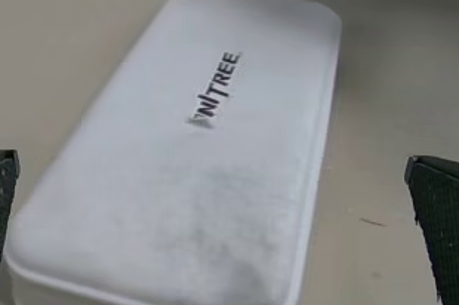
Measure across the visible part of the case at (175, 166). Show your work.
Actual span ≈ 8.3 cm
Edges: (69, 139), (315, 203)
Span in pixels = √((315 - 69)² + (203 - 139)²) = 254 px
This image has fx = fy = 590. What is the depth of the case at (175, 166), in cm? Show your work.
Distance from the camera = focal length · actual span / span in pixels = 590 · 8.3 / 254 = 19.3 cm
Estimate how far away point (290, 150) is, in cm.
19.4
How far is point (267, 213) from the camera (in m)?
0.170
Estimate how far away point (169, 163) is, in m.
0.188
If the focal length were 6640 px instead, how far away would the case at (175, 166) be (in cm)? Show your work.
Distance from the camera = focal length · actual span / span in pixels = 6640 · 8.3 / 254 = 217.0 cm
